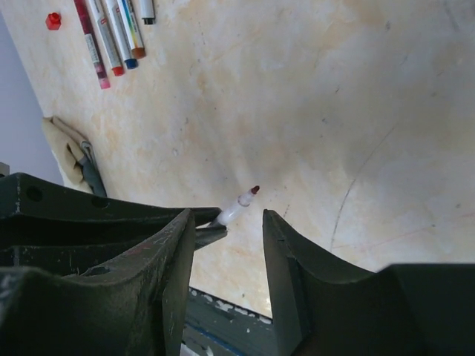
Question: If the gripper moved a little to the left in this view, would it get closer to the white pen located at (130, 62)?
Options: yes | no
Answer: yes

Question: After spinning the image a half circle, would the red-ended pen located at (84, 18) lie right or left of centre?
Options: right | left
Answer: right

Question: If the camera image is displayed rotated a half-turn, which side, right or left, would the small red pen cap located at (53, 20) be on relative to the white pen located at (130, 62)?
Options: right | left
Answer: right

